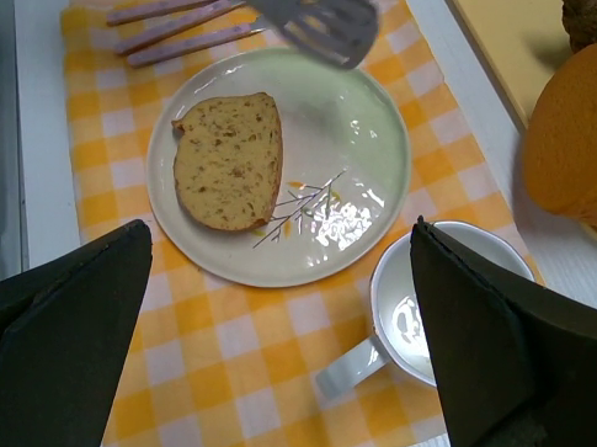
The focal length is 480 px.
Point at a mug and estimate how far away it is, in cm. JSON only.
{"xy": [396, 339], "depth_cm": 23.6}
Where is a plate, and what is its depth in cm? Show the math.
Pixel: (345, 179)
Endpoints: (153, 132), (400, 207)
Span in pixels = sqrt((400 - 153)^2 + (207 - 132)^2) = 258 px
True span: about 20.8 cm
Depth = focal length * true span / span in pixels = 480 * 20.8 / 258 = 38.7 cm
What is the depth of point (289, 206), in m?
0.369
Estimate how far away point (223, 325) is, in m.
0.336
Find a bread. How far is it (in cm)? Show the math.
Pixel: (230, 148)
Endpoints: (173, 163), (282, 161)
Span in pixels = sqrt((282 - 173)^2 + (163 - 161)^2) = 109 px
True span: about 8.1 cm
Depth = focal length * true span / span in pixels = 480 * 8.1 / 109 = 35.7 cm
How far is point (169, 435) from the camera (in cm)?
30.7
